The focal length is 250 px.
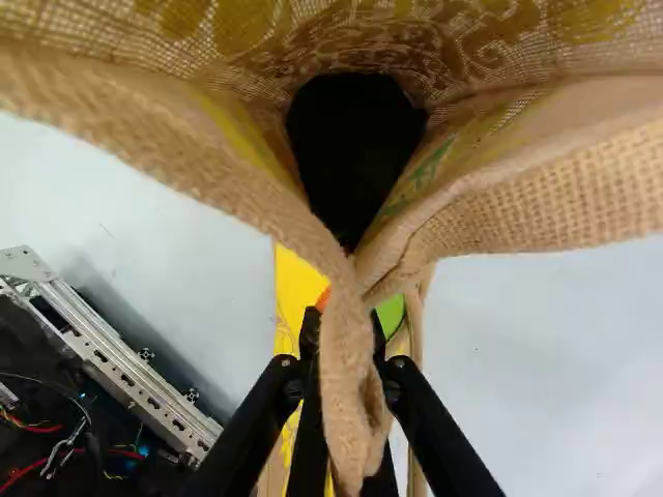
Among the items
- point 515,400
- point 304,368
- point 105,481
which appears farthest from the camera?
point 515,400

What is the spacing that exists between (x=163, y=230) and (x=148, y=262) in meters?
0.062

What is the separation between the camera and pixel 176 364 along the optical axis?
0.435 meters

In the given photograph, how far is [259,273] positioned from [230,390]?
0.776 feet

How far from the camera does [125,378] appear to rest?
0.352 metres

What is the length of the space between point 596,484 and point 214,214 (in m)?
0.890

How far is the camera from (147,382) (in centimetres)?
36.1

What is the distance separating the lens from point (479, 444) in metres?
0.452

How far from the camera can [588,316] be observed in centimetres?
37.0

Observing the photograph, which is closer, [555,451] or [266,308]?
[266,308]

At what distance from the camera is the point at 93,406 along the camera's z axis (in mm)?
328

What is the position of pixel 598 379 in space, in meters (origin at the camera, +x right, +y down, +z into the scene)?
(0.432, 0.203, 0.401)

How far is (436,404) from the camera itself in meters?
0.104

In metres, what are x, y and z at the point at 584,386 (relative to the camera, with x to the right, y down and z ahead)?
(0.412, 0.217, 0.406)

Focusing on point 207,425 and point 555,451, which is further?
point 555,451

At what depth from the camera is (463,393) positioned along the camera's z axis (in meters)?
0.422

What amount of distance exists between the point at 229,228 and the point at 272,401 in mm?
310

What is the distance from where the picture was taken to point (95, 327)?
1.143ft

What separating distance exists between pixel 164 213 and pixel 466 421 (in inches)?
23.97

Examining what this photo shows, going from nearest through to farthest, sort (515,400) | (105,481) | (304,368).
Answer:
(304,368), (105,481), (515,400)

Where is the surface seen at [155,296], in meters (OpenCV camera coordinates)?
(-0.304, 0.062, 0.403)

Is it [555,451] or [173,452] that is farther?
[555,451]

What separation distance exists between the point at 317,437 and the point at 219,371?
0.423m
